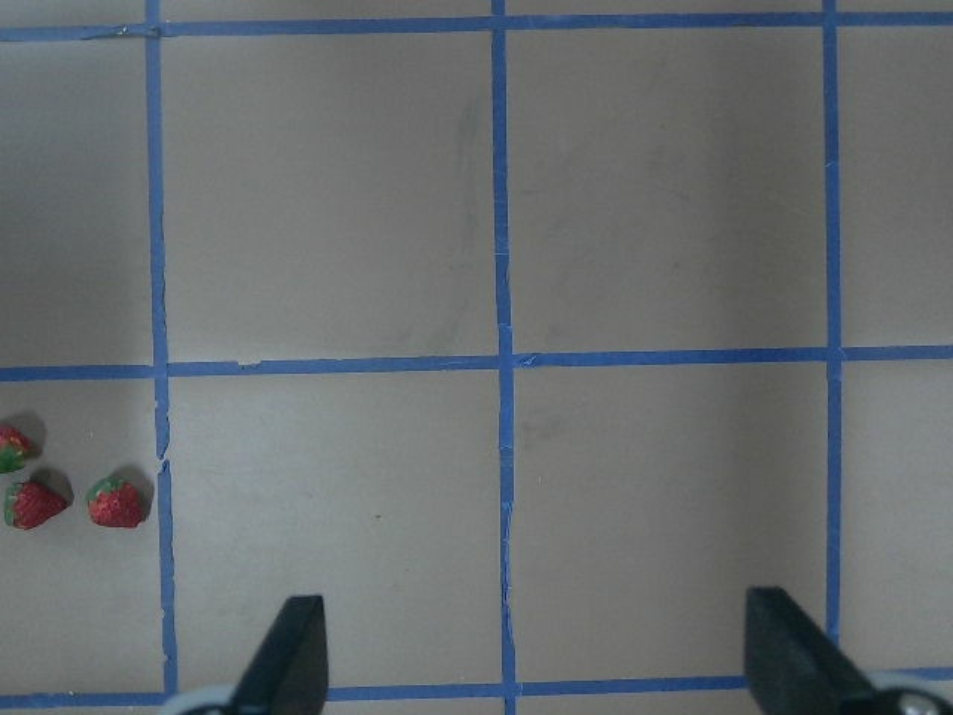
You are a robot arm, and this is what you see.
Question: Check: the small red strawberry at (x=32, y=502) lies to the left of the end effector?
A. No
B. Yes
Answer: B

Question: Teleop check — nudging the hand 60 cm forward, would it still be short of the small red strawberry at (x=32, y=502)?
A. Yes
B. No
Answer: B

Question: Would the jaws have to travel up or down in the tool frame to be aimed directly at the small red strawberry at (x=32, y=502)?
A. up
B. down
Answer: B

